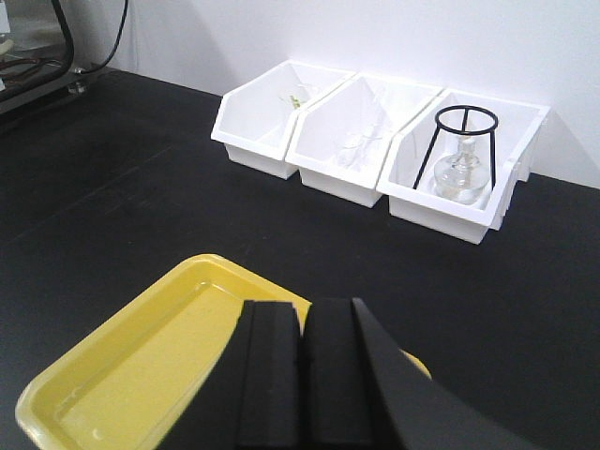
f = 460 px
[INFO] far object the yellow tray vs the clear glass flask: the clear glass flask
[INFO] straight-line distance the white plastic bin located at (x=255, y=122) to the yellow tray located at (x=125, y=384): 51 cm
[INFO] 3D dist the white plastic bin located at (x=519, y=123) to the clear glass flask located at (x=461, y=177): 13 cm
